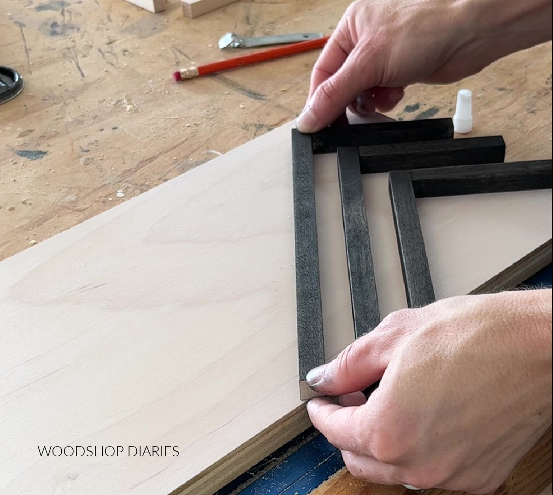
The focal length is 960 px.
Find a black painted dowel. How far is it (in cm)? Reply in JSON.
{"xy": [305, 260], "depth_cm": 62.2}
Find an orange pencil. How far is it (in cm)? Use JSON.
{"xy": [249, 60], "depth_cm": 83.7}
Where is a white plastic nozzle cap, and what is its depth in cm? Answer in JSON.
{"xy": [463, 112], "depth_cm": 73.5}
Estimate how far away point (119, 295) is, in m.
0.610
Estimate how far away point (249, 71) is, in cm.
83.3
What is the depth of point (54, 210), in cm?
69.0
